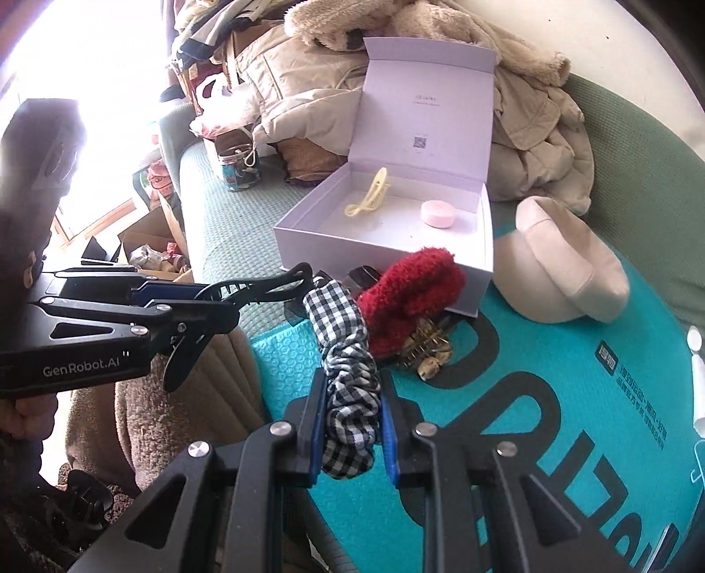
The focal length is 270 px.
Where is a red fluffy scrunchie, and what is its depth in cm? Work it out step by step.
Location: (427, 281)
Edge pixels: (384, 272), (423, 317)
Apparent size = √((423 − 384)² + (317 − 272)²) = 60 px
Actual size ≈ 4.3 cm
Depth = focal length × actual size / apparent size = 270 × 4.3 / 60 = 19.4 cm
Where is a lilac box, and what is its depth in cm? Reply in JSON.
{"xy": [424, 114], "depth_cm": 34.7}
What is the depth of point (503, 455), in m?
0.061
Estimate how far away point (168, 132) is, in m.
0.750
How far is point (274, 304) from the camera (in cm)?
28.2
